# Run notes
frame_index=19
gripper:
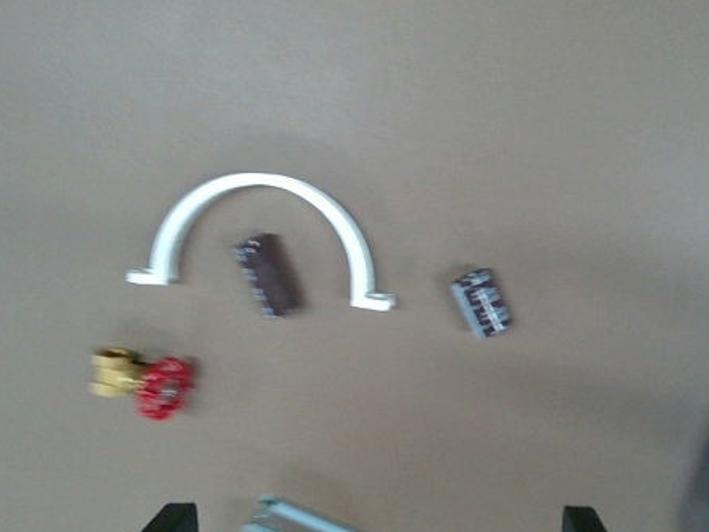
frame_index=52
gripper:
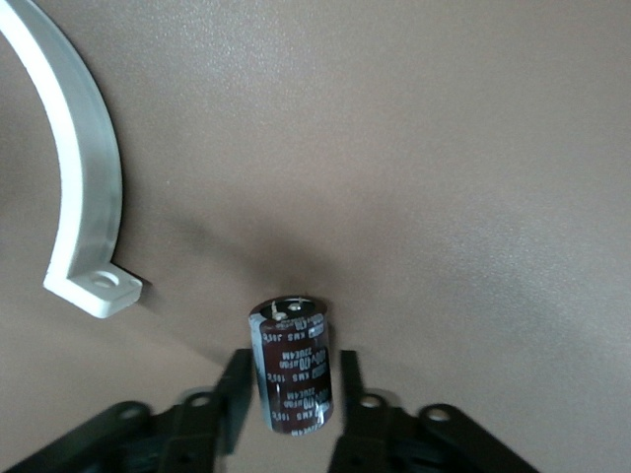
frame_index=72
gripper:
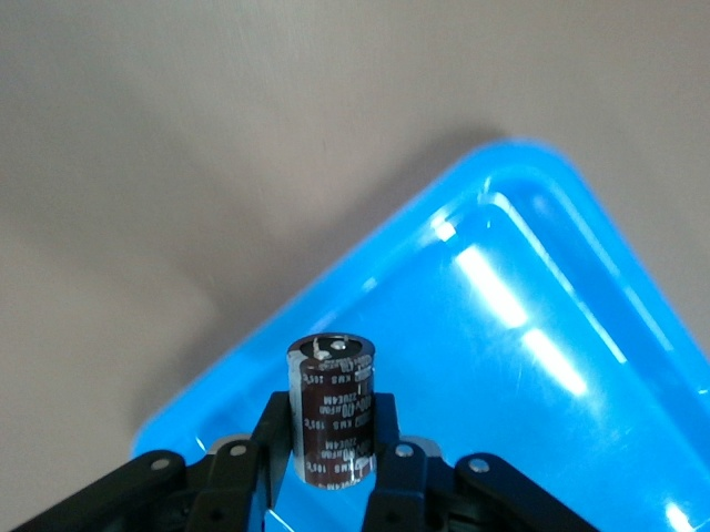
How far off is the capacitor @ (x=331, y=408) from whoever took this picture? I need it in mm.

130

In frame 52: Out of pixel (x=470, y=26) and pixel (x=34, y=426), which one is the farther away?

pixel (x=34, y=426)

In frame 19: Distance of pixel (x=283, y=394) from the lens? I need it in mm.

508

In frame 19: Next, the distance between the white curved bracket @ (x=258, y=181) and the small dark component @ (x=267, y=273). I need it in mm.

68

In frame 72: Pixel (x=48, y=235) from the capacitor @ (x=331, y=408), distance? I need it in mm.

181

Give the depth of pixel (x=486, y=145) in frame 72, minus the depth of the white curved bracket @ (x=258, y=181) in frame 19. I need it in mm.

-253

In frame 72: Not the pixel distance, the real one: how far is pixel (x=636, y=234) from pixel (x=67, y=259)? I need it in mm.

294

